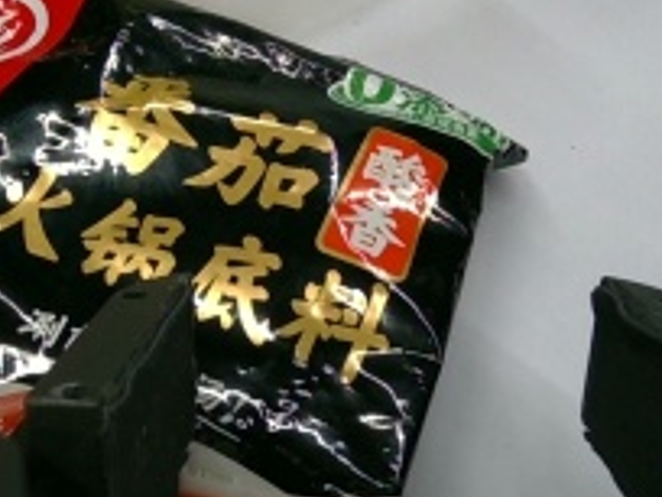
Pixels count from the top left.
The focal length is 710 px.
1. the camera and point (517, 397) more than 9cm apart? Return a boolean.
true
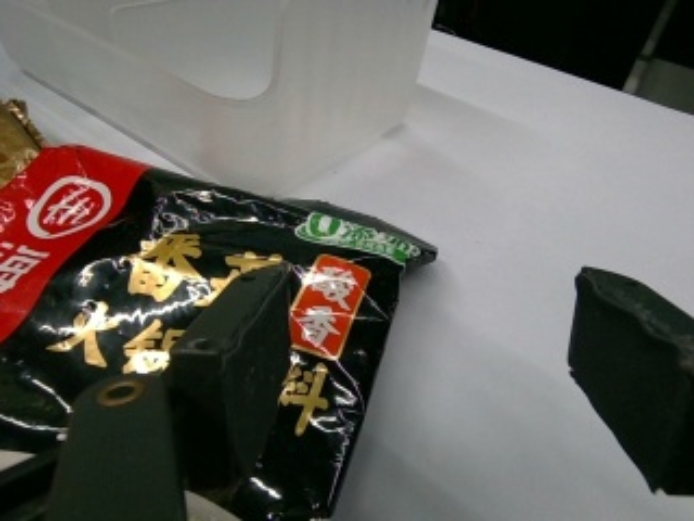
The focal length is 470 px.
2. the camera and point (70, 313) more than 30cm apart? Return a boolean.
false
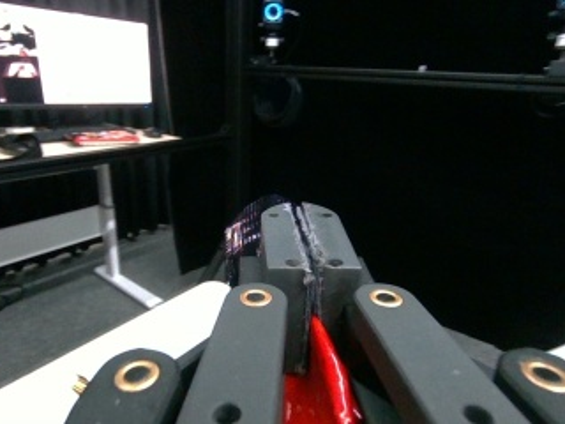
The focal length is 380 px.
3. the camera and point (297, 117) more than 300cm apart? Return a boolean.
false
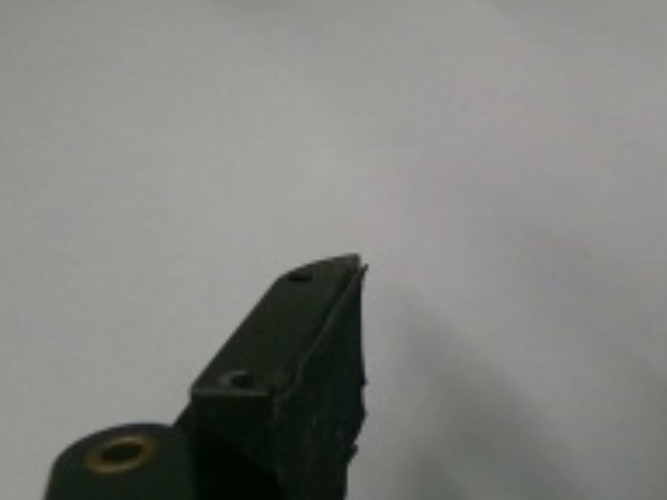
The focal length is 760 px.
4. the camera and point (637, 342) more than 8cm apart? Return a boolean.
true
